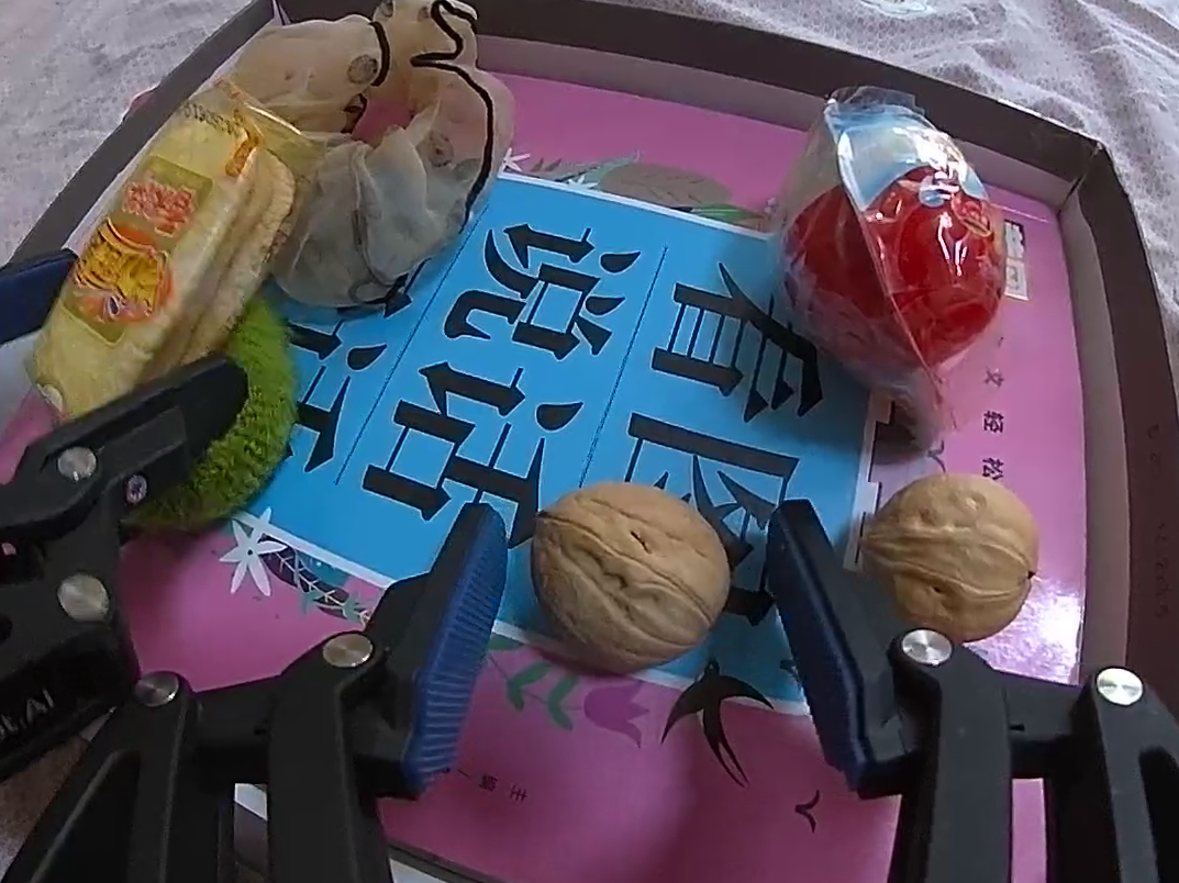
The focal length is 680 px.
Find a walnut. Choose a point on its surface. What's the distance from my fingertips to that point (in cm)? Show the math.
Where the fingertips would meet: pixel (647, 531), depth ≈ 12.9 cm
Walnut: pixel (626, 566), depth ≈ 10.2 cm
Forward = object depth - fingertip depth = 10.2 - 12.9 = -2.7 cm
Right of the fingertips ≈ -0.4 cm
Down from the fingertips ≈ -0.2 cm
Straight-line distance = √(forward² + right² + down²) = √((-2.7)² + (-0.4)² + (-0.2)²) = 2.7 cm
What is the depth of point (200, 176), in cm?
12.1
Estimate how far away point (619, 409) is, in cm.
14.8
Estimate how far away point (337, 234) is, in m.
0.147
